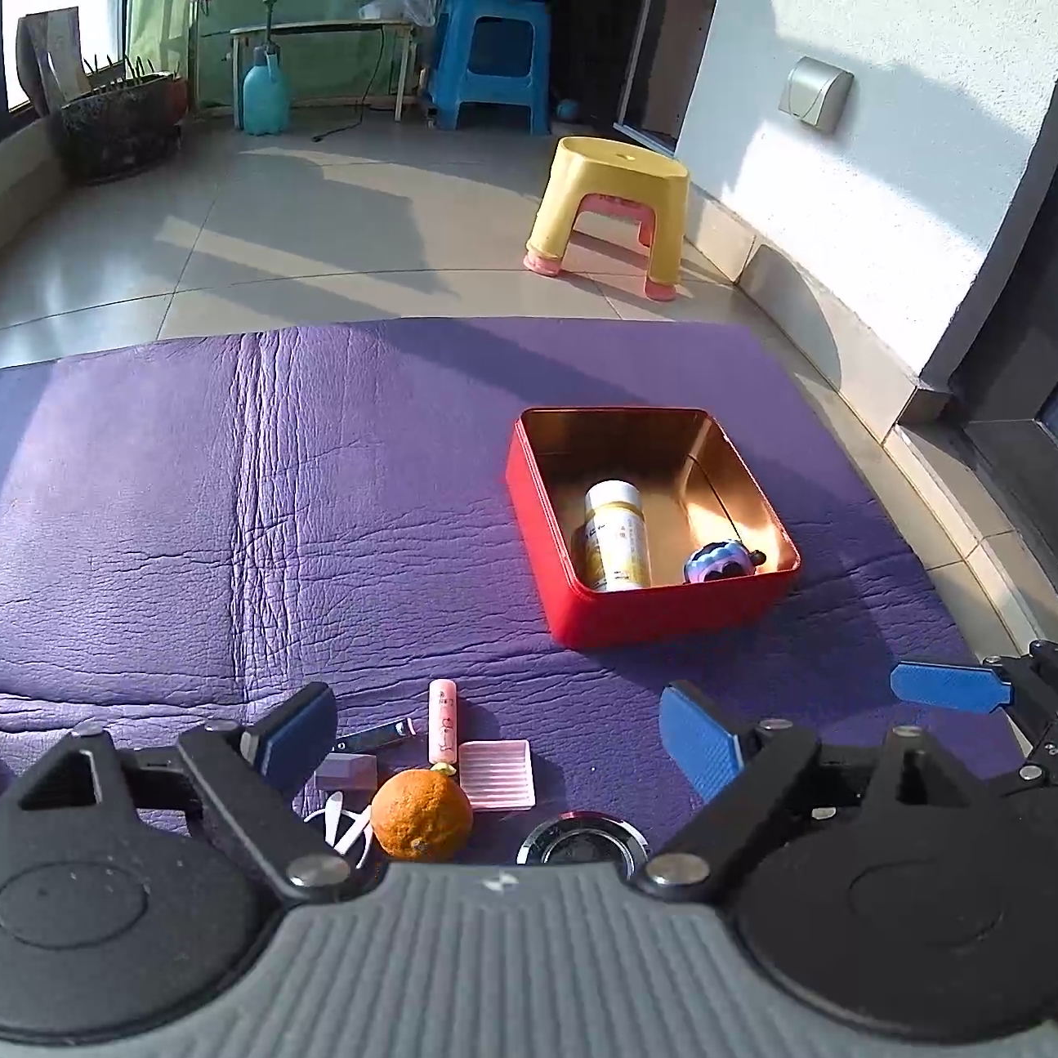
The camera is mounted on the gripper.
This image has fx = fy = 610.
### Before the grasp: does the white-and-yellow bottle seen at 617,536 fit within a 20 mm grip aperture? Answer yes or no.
no

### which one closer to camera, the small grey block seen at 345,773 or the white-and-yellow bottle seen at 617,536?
small grey block

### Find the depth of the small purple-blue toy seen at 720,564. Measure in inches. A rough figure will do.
16

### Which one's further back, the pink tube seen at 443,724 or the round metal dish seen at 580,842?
pink tube

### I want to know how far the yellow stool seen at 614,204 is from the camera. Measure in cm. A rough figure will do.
74

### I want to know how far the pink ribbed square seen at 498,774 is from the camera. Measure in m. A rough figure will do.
0.35

